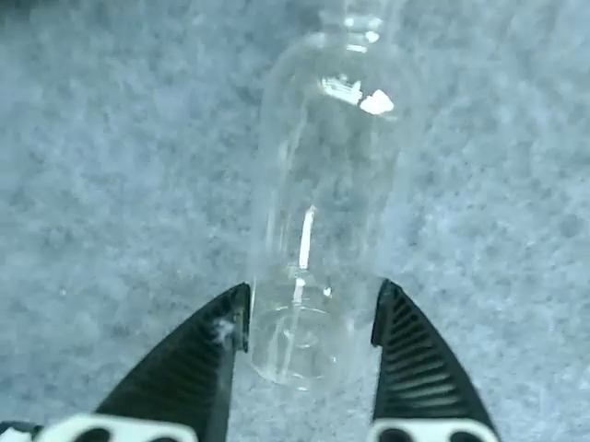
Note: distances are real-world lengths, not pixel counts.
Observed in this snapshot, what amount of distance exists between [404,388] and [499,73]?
90 millimetres

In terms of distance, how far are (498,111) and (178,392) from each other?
0.369 ft

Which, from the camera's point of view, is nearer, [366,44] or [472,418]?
[472,418]

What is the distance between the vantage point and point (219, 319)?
10.4 centimetres

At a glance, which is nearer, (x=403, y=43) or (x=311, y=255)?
(x=403, y=43)

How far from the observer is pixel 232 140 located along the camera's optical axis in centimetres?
12.9

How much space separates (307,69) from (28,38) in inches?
3.17

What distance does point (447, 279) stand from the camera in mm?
146

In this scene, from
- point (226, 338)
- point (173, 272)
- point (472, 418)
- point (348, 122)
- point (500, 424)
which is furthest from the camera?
point (500, 424)

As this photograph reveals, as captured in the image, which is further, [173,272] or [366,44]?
[173,272]

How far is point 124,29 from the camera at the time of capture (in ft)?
0.38

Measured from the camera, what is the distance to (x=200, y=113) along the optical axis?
12.6cm

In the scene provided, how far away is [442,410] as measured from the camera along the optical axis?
0.08m

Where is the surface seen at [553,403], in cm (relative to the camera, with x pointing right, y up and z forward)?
(10.0, -7.3, 16.7)

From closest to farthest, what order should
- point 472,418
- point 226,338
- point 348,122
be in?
point 472,418, point 226,338, point 348,122

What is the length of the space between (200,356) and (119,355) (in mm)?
91

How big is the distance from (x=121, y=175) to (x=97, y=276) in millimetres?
42

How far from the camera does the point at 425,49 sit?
0.382ft

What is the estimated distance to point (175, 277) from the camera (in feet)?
0.49

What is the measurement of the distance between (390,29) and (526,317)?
110mm

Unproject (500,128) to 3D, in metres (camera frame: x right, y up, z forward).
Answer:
(0.058, 0.028, 0.124)

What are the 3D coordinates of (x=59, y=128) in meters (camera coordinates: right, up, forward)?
(-0.076, 0.029, 0.129)

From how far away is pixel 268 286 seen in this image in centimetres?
14.2
